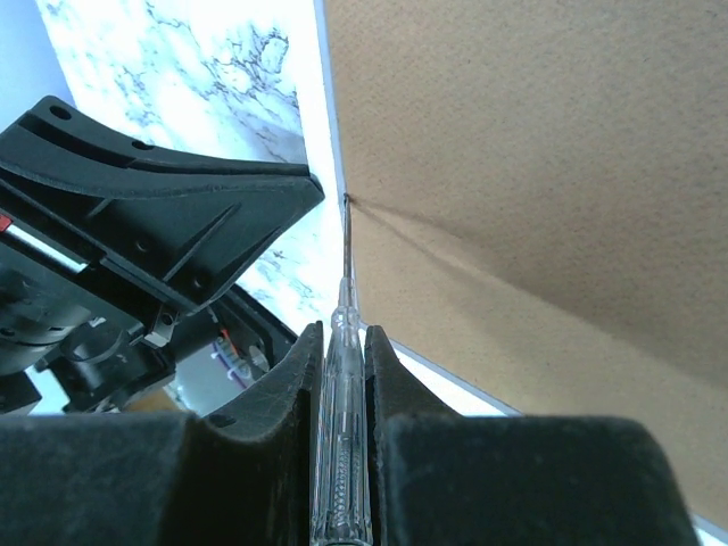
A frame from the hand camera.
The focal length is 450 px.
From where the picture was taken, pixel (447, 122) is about 147 mm away.
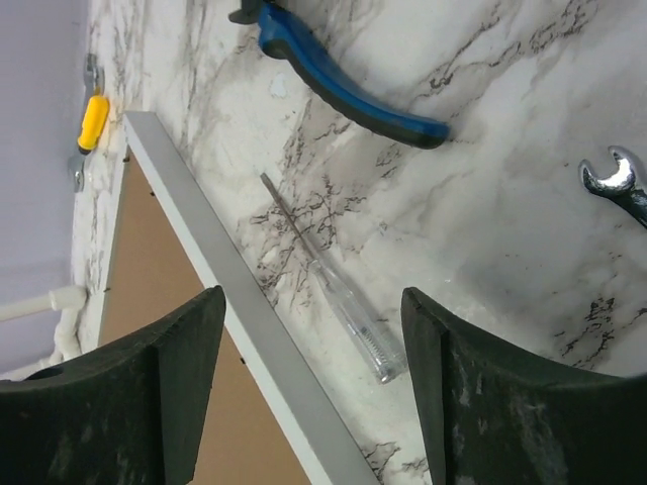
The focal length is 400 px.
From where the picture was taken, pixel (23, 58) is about 427 mm away.
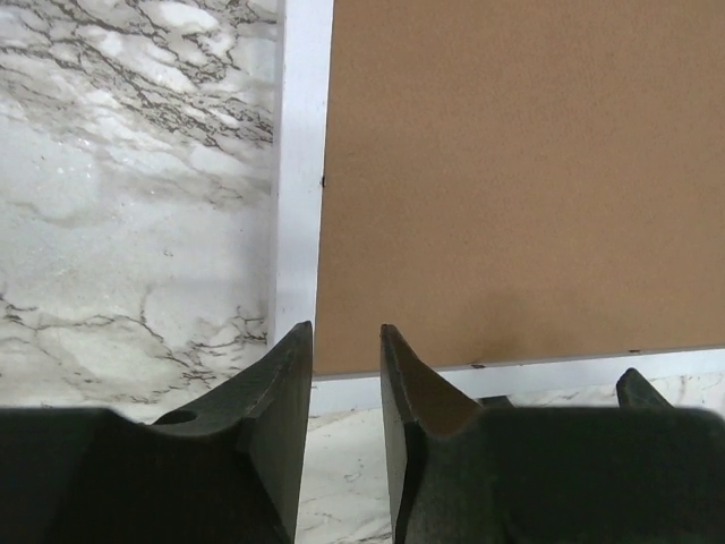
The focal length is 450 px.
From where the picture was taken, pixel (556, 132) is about 213 mm away.
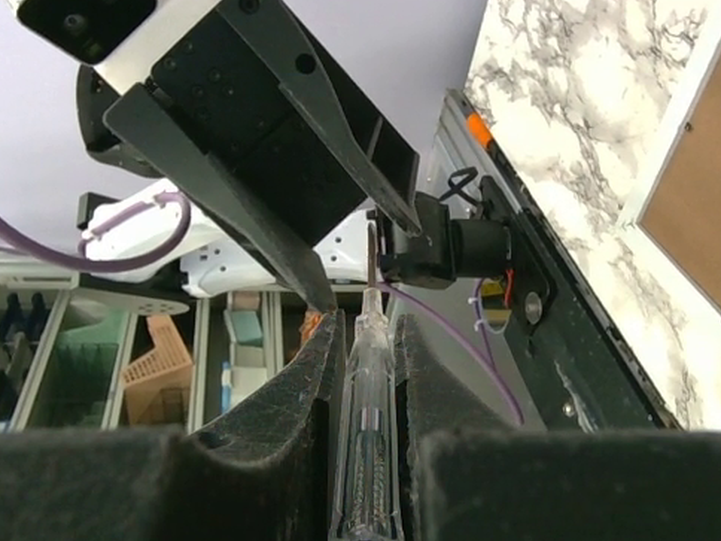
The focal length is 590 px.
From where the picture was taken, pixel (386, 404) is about 104 mm away.
